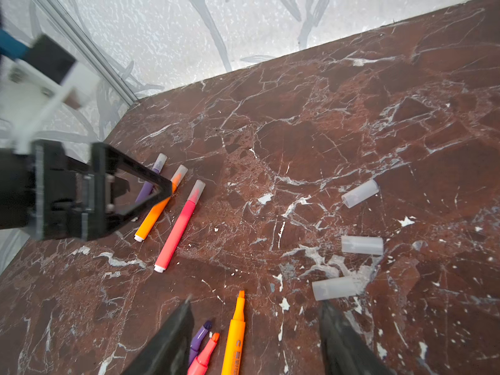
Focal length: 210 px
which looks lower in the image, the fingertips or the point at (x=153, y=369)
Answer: The point at (x=153, y=369)
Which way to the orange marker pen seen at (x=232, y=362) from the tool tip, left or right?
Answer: left
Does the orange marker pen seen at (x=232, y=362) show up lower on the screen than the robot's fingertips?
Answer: Yep
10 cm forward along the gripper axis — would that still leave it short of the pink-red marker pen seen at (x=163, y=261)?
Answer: Yep
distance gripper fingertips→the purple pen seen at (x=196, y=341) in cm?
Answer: 2.9
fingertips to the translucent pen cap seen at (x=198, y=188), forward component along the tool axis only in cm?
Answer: 23.4
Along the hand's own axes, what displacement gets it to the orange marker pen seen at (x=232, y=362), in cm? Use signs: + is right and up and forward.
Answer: -2.0, -12.4, 4.0
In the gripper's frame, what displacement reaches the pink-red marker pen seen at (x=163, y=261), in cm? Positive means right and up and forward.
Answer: -12.0, -11.5, 14.5
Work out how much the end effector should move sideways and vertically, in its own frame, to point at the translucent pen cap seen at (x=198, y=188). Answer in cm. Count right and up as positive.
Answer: -8.8, -5.9
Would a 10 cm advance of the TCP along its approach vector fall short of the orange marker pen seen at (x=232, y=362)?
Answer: Nope
